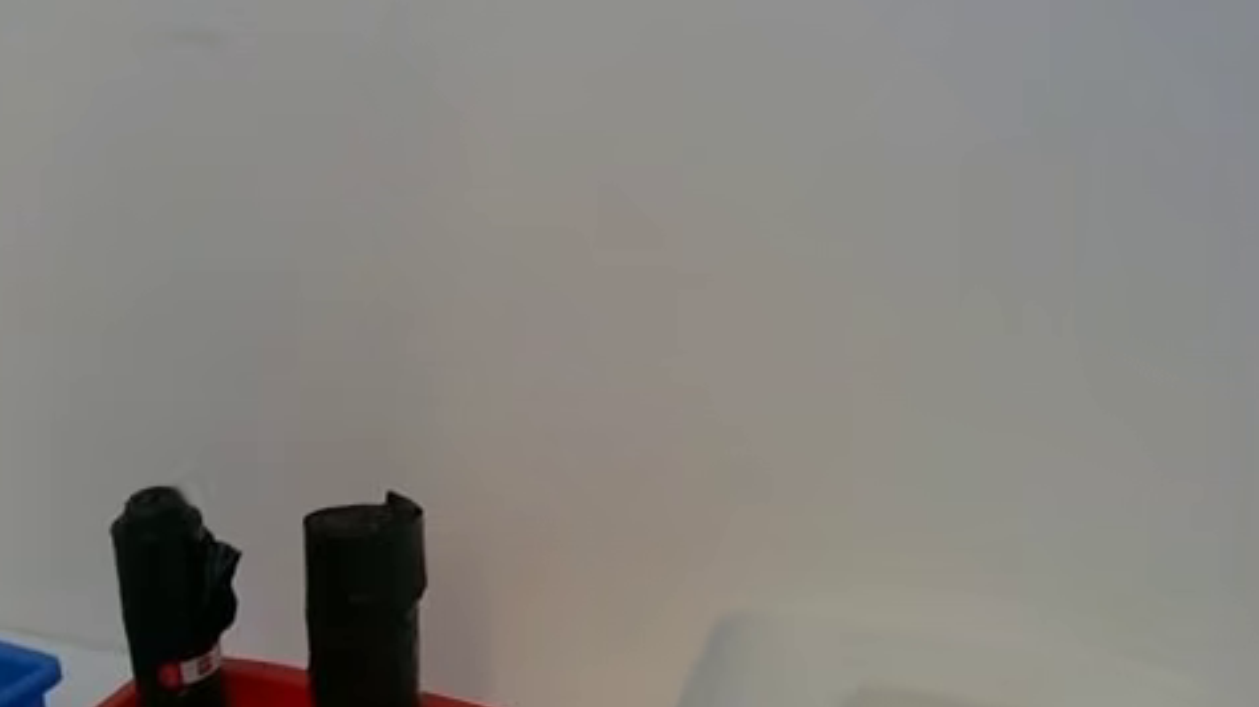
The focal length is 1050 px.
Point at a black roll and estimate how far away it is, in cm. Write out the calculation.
Position in the image: (362, 548)
Edge pixels: (312, 688), (418, 688)
Size in the image = 418 - 312 = 106 px
Actual size: about 4.2 cm
Depth = focal length * actual size / size in the image = 1050 * 4.2 / 106 = 41.6 cm
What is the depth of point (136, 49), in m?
0.509
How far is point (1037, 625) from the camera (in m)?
0.457
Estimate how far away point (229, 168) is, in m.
0.513
